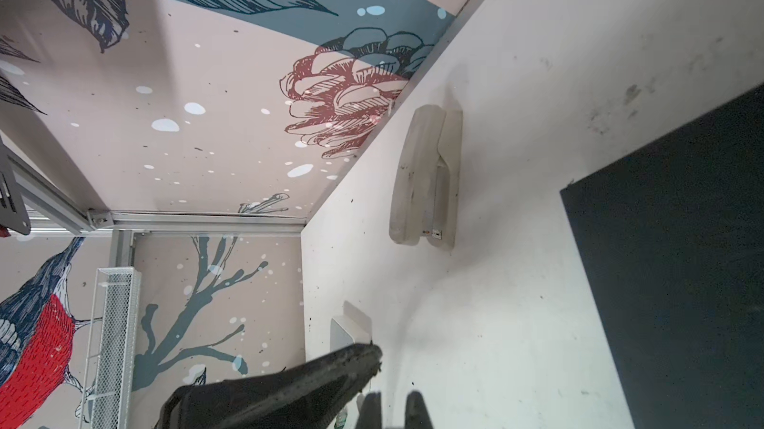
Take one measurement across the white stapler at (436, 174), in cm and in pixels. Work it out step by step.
Real size ~ 4.9 cm
Endpoints: (397, 171), (459, 176)
Apparent size = sqrt((459 - 397)**2 + (176 - 171)**2) = 62 px
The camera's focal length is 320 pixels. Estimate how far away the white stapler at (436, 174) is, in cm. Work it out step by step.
Depth = focal length * real size / apparent size = 320 * 4.9 / 62 = 25.3 cm
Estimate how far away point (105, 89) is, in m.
0.35
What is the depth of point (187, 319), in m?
0.69
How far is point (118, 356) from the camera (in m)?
0.59
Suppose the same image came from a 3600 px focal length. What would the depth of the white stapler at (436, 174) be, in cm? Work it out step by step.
Depth = focal length * real size / apparent size = 3600 * 4.9 / 62 = 284.5 cm
